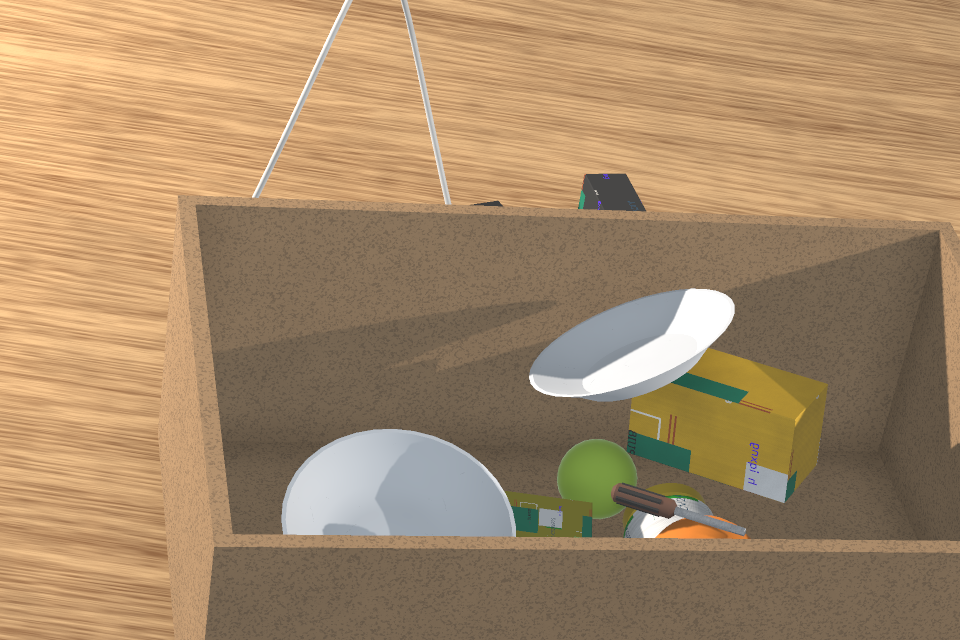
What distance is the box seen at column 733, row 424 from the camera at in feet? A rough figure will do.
6 feet

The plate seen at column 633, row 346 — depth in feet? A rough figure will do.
6 feet

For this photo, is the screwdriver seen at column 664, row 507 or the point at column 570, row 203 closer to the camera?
the screwdriver seen at column 664, row 507

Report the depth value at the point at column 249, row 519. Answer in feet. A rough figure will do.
6 feet

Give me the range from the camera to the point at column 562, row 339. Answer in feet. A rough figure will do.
6 feet

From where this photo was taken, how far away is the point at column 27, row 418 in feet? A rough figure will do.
7 feet

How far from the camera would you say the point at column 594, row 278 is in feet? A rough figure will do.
7 feet

